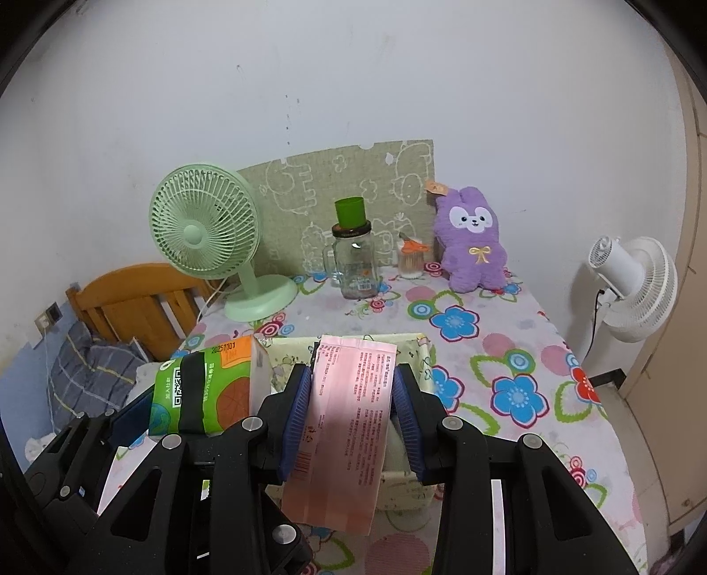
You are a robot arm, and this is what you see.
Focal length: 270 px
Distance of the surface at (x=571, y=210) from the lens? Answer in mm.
506mm
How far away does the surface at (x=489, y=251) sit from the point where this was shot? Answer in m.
0.461m
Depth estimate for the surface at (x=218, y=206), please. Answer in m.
0.363m
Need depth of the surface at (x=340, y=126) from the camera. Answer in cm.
47.8cm
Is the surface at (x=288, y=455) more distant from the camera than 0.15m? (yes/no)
no
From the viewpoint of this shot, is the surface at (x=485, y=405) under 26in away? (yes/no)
yes
